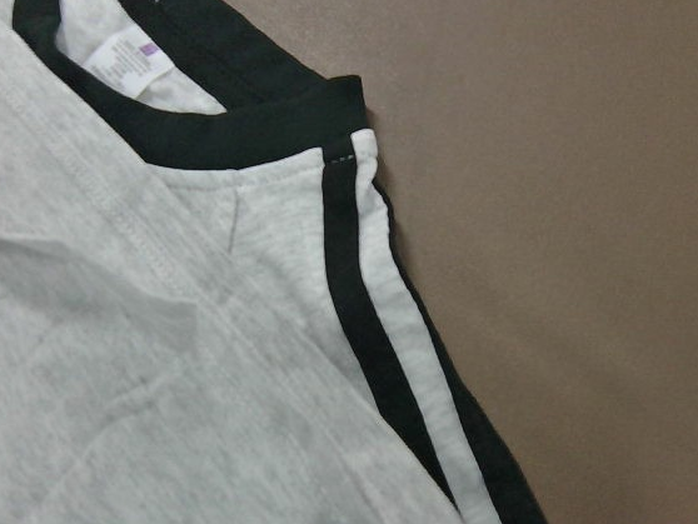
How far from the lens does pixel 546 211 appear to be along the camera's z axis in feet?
0.569

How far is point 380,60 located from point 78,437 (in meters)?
0.157

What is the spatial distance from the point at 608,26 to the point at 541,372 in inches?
4.43

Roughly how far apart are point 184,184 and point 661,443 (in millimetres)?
166

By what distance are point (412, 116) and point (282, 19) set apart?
62mm

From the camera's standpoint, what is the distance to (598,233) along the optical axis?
169 mm

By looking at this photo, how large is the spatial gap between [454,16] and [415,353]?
0.114 metres

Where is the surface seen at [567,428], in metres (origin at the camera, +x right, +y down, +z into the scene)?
(0.061, 0.046, 0.160)

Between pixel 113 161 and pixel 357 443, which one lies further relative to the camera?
pixel 113 161

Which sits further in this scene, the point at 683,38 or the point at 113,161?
the point at 113,161

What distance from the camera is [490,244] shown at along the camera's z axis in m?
0.175

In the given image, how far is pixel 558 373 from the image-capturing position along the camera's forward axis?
0.535ft

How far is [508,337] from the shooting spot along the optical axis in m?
0.168

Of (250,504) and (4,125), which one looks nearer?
(250,504)

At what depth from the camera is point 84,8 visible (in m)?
0.225

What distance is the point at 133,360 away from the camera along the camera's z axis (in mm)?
187

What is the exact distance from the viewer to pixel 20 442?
18.9cm

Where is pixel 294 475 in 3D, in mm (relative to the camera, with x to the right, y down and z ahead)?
(-16, 61, 168)

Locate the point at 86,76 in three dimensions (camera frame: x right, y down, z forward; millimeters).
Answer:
(-97, -69, 216)

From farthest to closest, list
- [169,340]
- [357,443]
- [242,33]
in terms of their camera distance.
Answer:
[242,33]
[169,340]
[357,443]

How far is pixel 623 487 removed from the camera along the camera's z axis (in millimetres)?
154

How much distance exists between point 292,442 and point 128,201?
98mm

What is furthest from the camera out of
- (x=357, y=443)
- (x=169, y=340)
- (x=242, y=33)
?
(x=242, y=33)
